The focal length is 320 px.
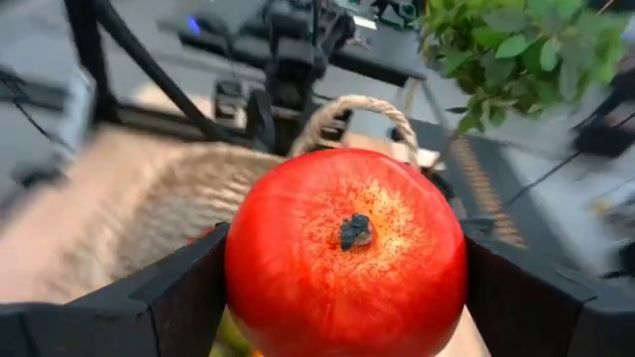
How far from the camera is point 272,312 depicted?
7.7 centimetres

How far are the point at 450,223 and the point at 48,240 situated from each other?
538mm

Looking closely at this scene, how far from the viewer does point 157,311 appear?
61 mm

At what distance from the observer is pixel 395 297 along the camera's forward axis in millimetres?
76

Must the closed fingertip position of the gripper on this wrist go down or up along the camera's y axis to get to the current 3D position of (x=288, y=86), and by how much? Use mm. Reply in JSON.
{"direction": "up", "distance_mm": 143}

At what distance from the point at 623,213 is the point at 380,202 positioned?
10.874ft

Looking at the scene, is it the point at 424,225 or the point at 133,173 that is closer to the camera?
the point at 424,225

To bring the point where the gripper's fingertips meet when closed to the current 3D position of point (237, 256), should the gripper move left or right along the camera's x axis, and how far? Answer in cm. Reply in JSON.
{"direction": "left", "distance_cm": 3.1}

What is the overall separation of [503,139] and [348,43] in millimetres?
2742

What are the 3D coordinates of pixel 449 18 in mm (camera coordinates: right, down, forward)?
(174, -212, 416)

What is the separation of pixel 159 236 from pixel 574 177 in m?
3.56

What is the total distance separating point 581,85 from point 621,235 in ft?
9.06

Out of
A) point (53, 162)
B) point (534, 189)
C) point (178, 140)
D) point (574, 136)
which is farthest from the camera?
point (574, 136)

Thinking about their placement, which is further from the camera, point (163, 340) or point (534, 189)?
point (534, 189)

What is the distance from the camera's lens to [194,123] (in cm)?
61.8

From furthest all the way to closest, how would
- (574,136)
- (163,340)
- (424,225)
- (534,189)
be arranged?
1. (574,136)
2. (534,189)
3. (424,225)
4. (163,340)

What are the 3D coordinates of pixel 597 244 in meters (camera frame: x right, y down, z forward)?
(1.930, 0.437, 2.185)

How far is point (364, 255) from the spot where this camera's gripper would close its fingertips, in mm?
30

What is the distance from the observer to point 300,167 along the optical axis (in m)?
0.09

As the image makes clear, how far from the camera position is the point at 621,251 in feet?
6.61

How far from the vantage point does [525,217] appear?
2.21m

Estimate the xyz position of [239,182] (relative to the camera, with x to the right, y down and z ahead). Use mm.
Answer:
(-78, 2, 328)

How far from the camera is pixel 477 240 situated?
0.297ft

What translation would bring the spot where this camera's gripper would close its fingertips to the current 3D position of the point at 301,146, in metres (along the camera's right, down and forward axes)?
(-0.026, -0.053, 0.215)

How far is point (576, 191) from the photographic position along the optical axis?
104.68 inches

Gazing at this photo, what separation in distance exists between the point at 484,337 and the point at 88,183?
1.972ft

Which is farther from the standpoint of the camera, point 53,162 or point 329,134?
point 53,162
